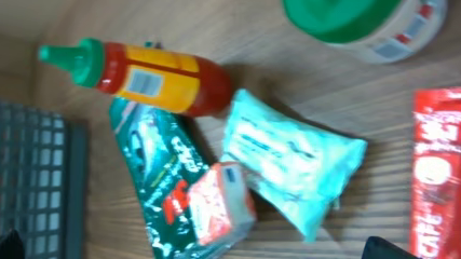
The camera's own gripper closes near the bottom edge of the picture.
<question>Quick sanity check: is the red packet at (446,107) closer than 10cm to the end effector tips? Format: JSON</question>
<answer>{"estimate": false}</answer>
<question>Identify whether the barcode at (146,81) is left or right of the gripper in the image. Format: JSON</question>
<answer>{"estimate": "left"}</answer>
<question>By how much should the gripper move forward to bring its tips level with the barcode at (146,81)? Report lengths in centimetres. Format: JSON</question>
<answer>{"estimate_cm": 22}</answer>
